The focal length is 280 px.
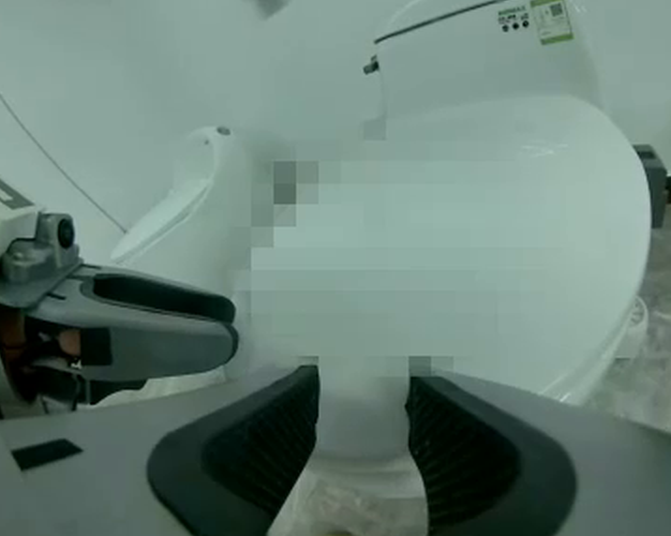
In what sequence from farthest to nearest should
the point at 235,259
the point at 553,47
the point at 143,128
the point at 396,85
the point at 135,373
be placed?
the point at 143,128 → the point at 235,259 → the point at 396,85 → the point at 553,47 → the point at 135,373

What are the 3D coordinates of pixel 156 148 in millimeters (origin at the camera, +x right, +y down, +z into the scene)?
(-1080, -665, 1445)

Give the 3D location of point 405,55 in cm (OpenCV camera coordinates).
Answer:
(12.2, -38.0, 40.8)

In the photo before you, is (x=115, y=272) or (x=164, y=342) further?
(x=115, y=272)

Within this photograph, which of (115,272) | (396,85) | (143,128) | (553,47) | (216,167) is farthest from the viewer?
(143,128)

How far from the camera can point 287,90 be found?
94.9 cm

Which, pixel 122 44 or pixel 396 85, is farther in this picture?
pixel 122 44

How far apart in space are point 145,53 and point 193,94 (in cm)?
48.8

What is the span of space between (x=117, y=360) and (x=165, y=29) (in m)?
1.668

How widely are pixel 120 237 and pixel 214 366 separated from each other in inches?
73.89

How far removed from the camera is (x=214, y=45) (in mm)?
945

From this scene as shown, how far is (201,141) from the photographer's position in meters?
0.970

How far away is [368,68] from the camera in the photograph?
46.5 cm

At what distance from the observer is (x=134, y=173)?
1.422 metres

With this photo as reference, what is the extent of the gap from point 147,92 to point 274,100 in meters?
0.953

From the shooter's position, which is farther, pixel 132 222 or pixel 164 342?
pixel 132 222

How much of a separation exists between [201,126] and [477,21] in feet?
4.933

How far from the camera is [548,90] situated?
302 millimetres

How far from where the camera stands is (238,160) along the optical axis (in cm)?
99.3

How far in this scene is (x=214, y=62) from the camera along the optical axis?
101.3 cm

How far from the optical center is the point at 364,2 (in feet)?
1.928

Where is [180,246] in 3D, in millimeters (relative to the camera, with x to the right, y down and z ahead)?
(-509, -59, 880)

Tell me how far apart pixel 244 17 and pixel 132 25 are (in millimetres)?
982
